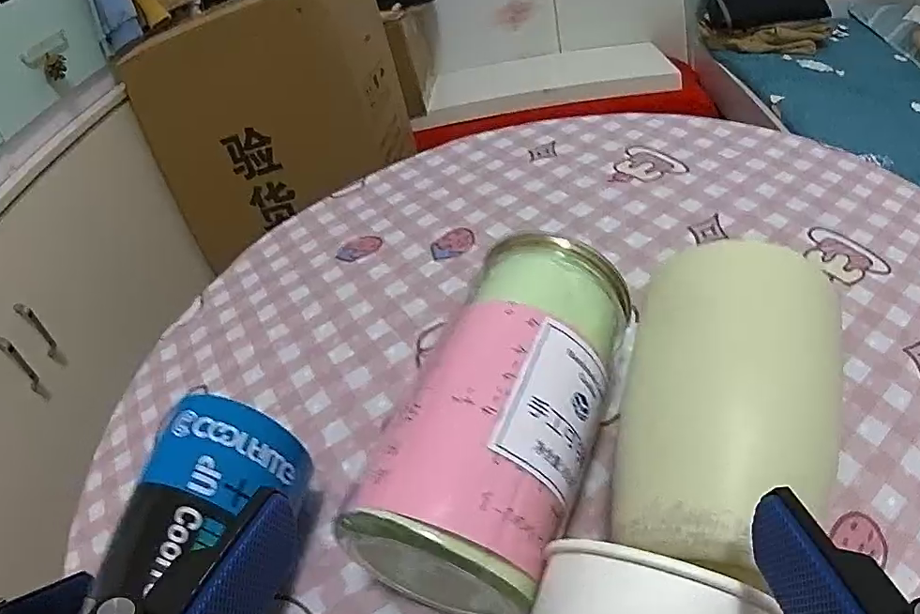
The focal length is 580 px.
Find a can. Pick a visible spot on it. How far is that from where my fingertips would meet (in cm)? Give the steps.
Where the fingertips would meet: pixel (524, 492), depth ≈ 12.9 cm
Can: pixel (471, 482), depth ≈ 15.6 cm
Forward = object depth - fingertip depth = 15.6 - 12.9 = 2.7 cm
Right of the fingertips ≈ -1.4 cm
Down from the fingertips ≈ 0.5 cm
Straight-line distance = √(forward² + right² + down²) = √(2.7² + (-1.4)² + 0.5²) = 3.1 cm
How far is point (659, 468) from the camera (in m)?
0.151
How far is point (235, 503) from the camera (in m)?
0.179
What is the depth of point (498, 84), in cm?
141.1
